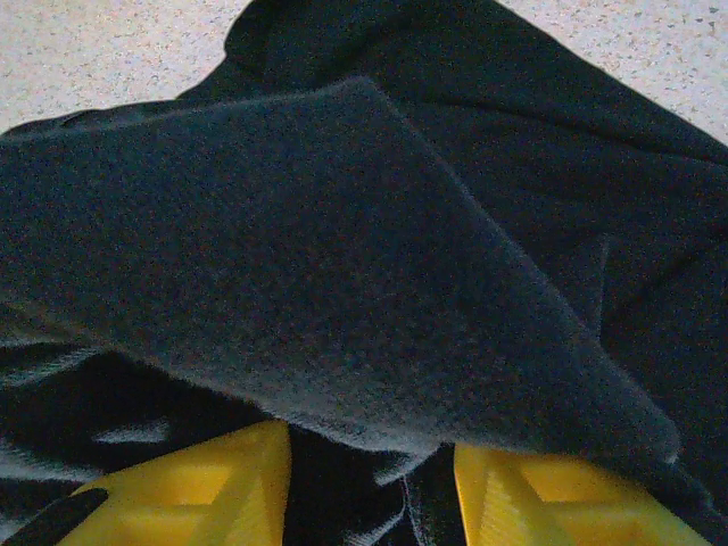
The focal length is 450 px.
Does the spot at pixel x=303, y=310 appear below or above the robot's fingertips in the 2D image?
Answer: above
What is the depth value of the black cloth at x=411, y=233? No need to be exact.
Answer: 6 cm
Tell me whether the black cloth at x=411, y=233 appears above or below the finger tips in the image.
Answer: above
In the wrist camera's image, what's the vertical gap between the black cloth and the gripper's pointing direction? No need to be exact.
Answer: up: 5 cm
